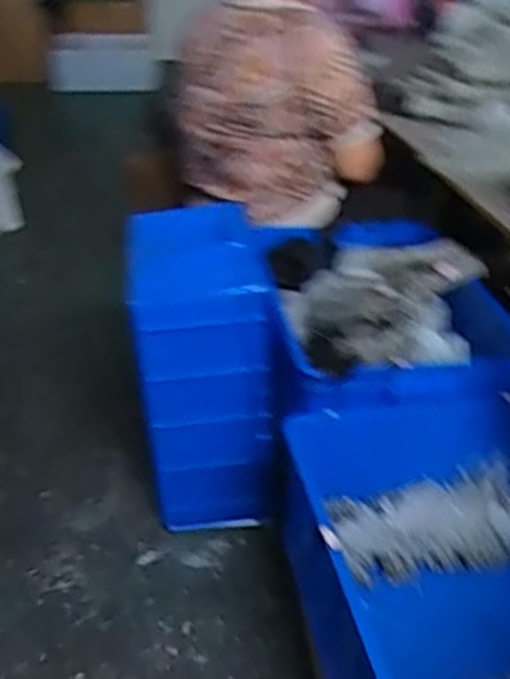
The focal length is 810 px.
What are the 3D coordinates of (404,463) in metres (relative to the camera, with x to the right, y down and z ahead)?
(0.245, 0.205, 1.358)

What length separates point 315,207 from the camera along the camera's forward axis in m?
1.725

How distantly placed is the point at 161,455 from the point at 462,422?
573 millimetres

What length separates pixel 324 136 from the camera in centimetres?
162.5

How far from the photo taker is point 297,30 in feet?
4.932

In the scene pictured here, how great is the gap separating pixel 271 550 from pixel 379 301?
545 millimetres

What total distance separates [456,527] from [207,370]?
49.5 cm

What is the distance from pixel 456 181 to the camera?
1.552 m

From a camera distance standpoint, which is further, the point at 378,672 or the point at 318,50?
the point at 318,50

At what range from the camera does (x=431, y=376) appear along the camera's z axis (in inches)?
51.59

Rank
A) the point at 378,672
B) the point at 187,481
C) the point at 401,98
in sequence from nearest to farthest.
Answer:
the point at 378,672
the point at 187,481
the point at 401,98

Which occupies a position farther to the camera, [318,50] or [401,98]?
[401,98]

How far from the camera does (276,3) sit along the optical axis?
59.20 inches

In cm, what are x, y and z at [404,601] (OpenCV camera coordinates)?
(23.4, 41.4, 128.7)

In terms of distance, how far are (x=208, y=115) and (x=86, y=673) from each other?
108.2cm

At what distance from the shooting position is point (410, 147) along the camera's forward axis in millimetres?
1584

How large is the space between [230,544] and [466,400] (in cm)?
59.3

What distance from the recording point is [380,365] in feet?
4.231

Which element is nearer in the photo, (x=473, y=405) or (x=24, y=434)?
(x=473, y=405)

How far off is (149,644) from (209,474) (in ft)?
1.116

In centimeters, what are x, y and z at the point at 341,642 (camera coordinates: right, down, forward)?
(11.7, 41.6, 111.3)

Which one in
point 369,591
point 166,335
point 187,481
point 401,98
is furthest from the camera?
point 401,98

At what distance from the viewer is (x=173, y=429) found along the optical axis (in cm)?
151.7
